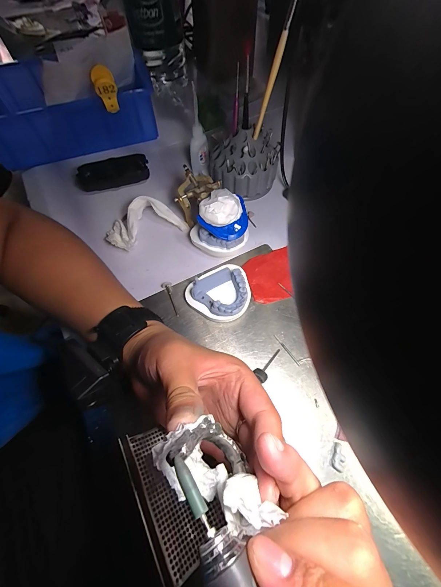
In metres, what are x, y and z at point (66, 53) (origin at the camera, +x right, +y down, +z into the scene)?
(-0.226, -0.351, 0.378)

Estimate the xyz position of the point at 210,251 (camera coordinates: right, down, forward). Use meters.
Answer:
(-0.013, -0.056, 0.347)

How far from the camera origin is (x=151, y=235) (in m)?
0.388

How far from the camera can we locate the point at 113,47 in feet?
1.396

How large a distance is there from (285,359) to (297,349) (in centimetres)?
1.9

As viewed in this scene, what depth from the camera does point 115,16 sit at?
20.06 inches

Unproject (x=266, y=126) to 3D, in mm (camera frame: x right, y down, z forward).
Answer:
(82, -297, 459)

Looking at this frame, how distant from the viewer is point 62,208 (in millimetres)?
440

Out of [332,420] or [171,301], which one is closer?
[332,420]

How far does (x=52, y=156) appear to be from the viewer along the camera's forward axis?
1.513ft

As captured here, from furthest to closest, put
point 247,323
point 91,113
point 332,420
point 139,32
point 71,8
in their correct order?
1. point 71,8
2. point 139,32
3. point 91,113
4. point 247,323
5. point 332,420

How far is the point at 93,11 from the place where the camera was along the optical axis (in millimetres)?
822

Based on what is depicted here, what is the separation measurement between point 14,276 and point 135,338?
154mm

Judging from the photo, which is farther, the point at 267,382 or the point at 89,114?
the point at 89,114

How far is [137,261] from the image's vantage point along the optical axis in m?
0.362

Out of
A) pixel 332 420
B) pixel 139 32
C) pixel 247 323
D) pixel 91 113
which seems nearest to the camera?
pixel 332 420

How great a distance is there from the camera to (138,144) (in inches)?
19.51

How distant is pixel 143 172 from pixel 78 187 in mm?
118

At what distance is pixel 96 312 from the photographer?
0.257m

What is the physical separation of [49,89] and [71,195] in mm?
150

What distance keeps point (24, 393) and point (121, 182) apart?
333mm

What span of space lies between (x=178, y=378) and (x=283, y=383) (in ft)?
0.504

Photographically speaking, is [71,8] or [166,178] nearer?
[166,178]
